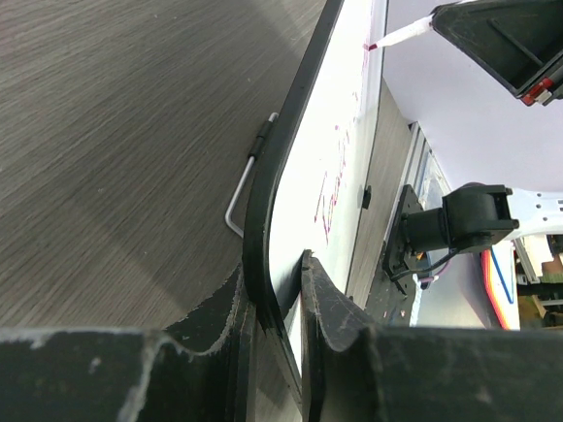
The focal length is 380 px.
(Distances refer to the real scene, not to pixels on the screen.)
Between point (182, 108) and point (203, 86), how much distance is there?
0.119 ft

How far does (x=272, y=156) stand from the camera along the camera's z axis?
10.6cm

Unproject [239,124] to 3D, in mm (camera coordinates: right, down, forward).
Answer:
(-40, -82, 362)

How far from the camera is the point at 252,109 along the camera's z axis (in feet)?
1.258

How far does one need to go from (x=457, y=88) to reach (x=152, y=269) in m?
0.681

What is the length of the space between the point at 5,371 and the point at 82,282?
0.703 feet

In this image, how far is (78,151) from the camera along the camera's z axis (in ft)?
0.779

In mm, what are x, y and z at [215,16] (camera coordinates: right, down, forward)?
(-64, -188, 368)

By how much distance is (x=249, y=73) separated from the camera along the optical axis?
39.2cm

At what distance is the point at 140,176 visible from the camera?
268mm

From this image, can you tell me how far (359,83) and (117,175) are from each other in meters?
0.171

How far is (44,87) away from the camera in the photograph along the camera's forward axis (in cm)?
23.0

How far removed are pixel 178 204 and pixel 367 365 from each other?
0.264 metres

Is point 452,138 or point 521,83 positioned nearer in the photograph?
point 521,83

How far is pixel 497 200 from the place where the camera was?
0.505m

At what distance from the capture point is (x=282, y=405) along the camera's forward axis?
322 millimetres

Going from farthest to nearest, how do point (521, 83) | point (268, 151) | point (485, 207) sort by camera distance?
point (485, 207)
point (521, 83)
point (268, 151)

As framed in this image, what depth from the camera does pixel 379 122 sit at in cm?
63.3

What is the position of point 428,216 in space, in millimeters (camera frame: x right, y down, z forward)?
(217, 9, 559)

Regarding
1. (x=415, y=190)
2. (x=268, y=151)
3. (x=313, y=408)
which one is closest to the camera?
(x=313, y=408)

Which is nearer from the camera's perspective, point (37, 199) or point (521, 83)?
point (37, 199)

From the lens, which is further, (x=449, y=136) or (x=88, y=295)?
(x=449, y=136)

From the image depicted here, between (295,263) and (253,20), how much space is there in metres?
0.366
